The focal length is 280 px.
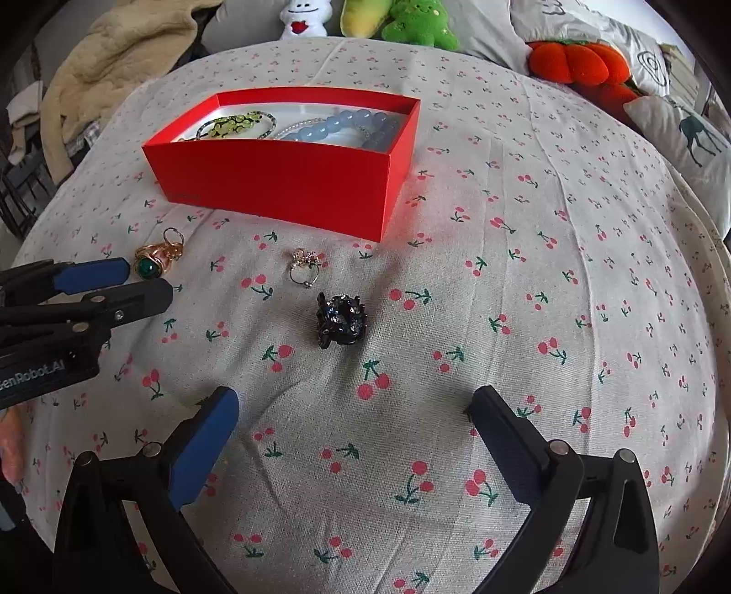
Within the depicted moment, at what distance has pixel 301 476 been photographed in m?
0.09

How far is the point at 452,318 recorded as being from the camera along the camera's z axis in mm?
124

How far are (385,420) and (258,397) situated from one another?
53 millimetres

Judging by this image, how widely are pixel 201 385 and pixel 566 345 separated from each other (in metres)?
0.18

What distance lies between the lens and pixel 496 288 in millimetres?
132

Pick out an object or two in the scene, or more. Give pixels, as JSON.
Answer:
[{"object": "black flower ring", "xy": [342, 320]}, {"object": "small wire ring", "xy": [304, 265]}]

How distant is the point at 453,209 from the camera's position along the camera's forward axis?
0.16m

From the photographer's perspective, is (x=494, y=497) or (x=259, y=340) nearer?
(x=494, y=497)

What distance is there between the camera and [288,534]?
2.96 inches

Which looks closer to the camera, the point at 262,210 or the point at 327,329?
the point at 327,329

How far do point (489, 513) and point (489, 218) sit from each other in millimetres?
162

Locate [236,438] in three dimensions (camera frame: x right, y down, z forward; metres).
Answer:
(-0.048, 0.052, 0.096)

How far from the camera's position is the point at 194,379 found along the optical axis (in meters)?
0.11

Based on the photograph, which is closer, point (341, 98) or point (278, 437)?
point (278, 437)

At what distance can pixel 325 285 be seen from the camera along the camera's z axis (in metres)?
0.14

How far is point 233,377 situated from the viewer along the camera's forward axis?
0.11 m

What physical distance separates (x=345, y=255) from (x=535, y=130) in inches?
12.15

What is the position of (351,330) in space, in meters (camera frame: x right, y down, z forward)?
(-0.003, 0.009, 0.115)
